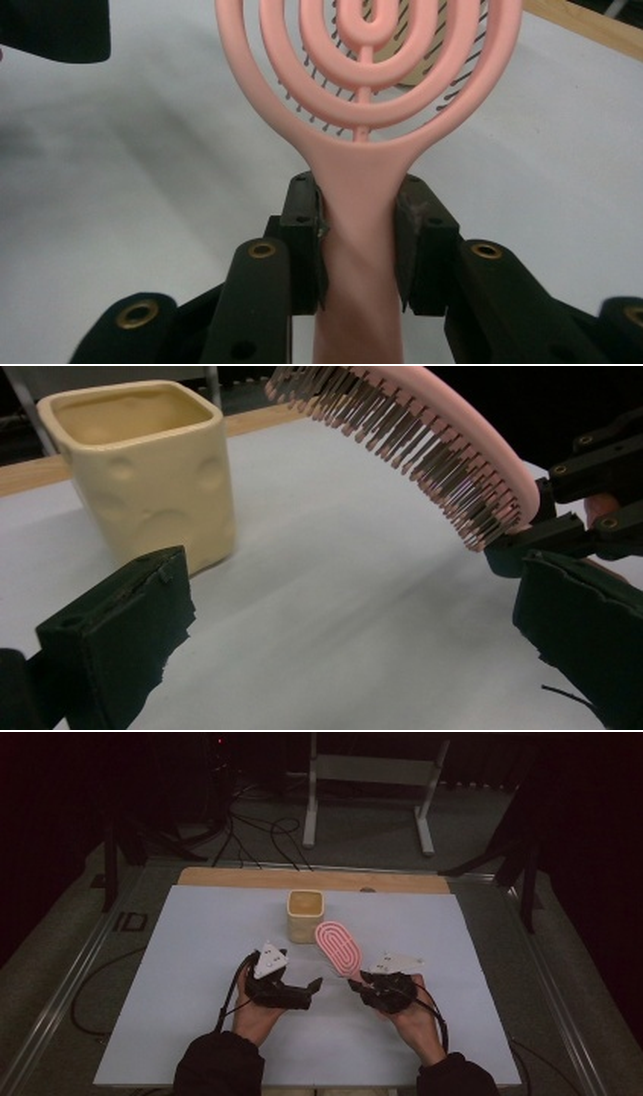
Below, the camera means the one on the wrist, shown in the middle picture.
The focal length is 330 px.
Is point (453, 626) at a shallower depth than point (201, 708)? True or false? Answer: False.
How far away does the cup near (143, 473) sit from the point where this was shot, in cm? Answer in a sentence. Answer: The photo places the cup near (143, 473) at a depth of 17.1cm.
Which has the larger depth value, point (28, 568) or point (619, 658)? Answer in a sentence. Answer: Of the two, point (28, 568) and point (619, 658), the farther is point (28, 568).
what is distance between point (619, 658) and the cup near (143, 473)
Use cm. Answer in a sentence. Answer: The actual distance between point (619, 658) and the cup near (143, 473) is close to 19.4cm.
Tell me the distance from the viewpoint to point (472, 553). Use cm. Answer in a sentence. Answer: Point (472, 553) sits 29.4cm from the camera.
